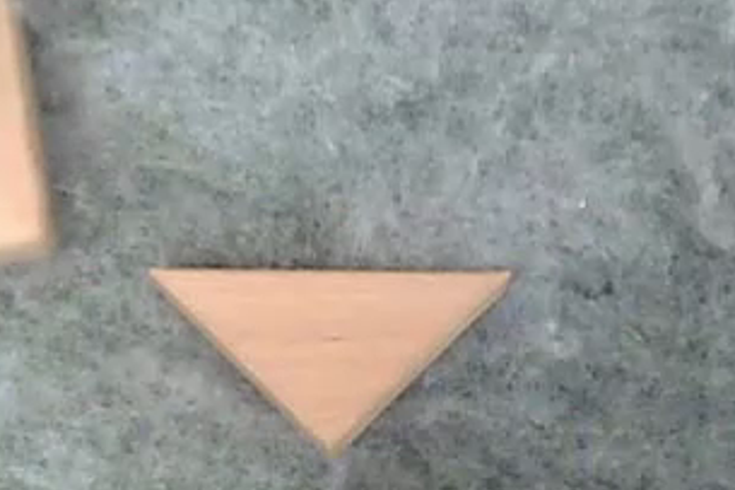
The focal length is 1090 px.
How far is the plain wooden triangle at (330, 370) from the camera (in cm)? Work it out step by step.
Real size ≈ 2.4 cm
Opposite edges: (330, 269), (330, 450)
Size in the image = 450 - 269 = 181 px
Distance = focal length × real size / size in the image = 1090 × 2.4 / 181 = 14.5 cm
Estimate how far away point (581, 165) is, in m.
0.163
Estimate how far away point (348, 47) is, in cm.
16.1
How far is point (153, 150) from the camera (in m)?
0.155
